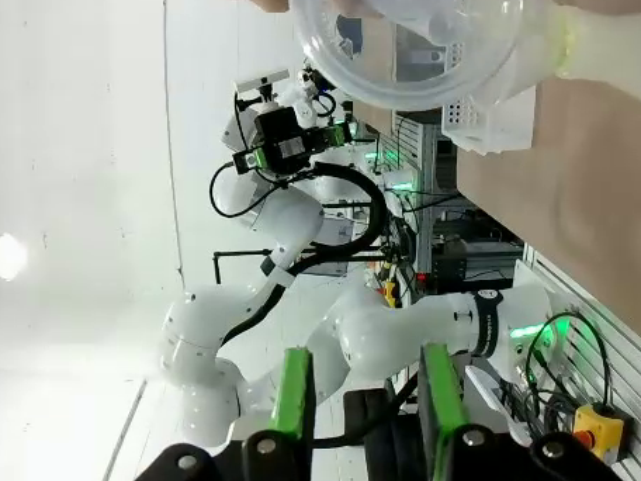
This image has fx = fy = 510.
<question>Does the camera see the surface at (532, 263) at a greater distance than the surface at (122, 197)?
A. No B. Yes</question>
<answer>A</answer>
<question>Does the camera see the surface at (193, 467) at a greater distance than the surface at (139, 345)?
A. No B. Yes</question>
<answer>A</answer>
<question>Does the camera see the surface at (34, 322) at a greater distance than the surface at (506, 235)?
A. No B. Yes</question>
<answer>B</answer>
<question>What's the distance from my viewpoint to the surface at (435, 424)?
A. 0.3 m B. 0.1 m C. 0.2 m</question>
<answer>B</answer>
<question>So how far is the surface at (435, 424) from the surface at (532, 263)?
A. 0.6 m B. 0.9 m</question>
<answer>B</answer>
